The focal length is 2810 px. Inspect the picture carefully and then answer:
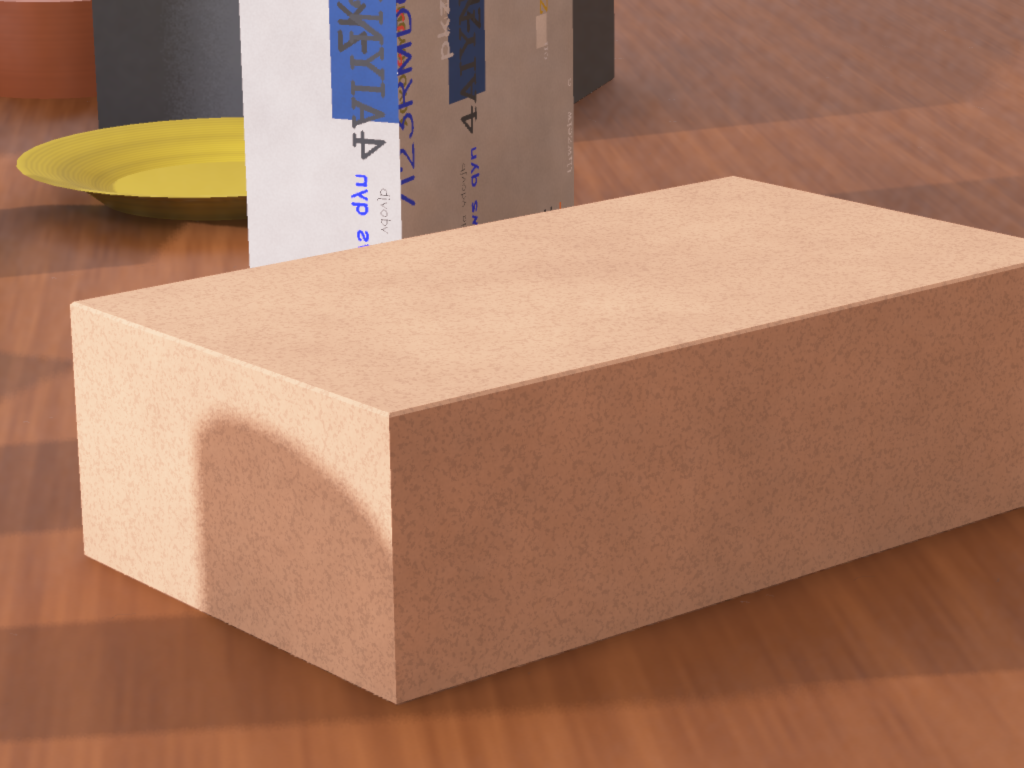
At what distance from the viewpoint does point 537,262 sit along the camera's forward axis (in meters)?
0.747

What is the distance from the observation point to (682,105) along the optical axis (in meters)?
1.352

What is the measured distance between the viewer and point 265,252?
0.963 meters

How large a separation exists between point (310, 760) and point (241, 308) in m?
0.144

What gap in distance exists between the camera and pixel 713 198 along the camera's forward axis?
0.822 m

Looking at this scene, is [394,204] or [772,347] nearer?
[772,347]

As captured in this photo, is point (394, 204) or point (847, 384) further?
point (394, 204)

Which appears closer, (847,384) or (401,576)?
(401,576)

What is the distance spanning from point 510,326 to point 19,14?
2.491 ft

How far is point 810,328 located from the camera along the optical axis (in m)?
0.692

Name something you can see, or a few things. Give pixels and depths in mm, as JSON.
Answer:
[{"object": "box", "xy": [549, 423], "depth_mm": 643}]

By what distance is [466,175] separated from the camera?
3.209ft

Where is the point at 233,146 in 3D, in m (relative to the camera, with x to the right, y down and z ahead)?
(-0.121, -0.103, 1.222)

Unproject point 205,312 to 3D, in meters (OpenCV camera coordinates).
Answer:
(-0.076, -0.018, 0.700)

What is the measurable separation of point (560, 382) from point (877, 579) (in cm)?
11.5

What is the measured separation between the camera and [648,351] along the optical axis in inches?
25.96

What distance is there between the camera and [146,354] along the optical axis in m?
0.688

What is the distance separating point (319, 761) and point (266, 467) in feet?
0.270
